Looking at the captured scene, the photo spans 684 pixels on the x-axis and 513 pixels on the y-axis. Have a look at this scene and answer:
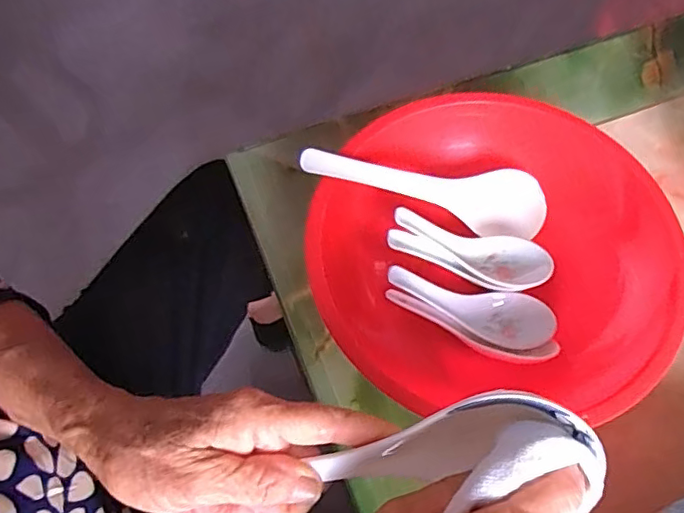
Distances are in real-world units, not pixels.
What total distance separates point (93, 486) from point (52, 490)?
0.03m

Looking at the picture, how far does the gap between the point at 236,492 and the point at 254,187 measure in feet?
1.00

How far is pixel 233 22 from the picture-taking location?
4.897 ft

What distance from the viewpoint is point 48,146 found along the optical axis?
5.484 feet

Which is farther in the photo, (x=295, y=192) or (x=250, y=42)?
(x=250, y=42)

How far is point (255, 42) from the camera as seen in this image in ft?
4.89

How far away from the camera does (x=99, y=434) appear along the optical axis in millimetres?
258

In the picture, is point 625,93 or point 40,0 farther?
point 40,0

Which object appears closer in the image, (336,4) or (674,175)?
(674,175)

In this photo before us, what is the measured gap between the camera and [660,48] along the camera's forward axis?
553 millimetres

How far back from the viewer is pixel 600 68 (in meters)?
0.54

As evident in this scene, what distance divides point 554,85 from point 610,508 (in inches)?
14.57

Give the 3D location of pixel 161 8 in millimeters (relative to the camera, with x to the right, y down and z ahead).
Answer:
(-487, -674, 1566)

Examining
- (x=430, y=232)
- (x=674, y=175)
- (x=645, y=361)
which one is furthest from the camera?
(x=674, y=175)

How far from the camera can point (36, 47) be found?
1692 mm

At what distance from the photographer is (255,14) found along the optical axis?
145.8 cm

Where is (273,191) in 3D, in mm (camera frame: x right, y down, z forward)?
(-59, -57, 501)

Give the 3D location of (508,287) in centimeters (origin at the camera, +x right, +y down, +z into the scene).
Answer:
(12.5, 2.3, 41.6)

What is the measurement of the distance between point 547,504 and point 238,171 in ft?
1.23

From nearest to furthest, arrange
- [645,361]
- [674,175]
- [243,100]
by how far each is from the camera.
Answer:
[645,361]
[674,175]
[243,100]

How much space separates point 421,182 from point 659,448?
25.5 cm

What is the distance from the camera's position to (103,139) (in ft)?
5.48
